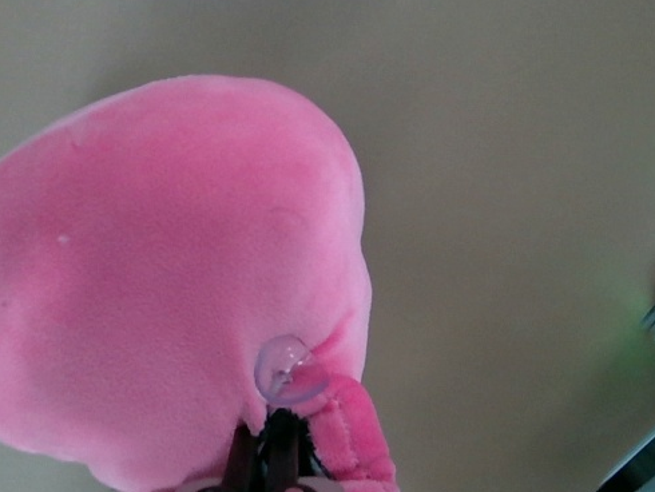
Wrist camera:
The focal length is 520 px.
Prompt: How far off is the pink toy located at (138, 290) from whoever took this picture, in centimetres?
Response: 13.4 centimetres

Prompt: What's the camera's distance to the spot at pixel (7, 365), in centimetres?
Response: 12.8 centimetres

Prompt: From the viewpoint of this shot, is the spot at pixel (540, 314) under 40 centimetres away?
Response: No

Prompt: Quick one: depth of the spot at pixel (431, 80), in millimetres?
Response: 433 millimetres

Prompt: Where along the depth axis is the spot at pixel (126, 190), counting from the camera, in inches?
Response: 5.6 inches

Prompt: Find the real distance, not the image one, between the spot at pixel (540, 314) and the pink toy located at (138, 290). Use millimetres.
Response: 559 millimetres

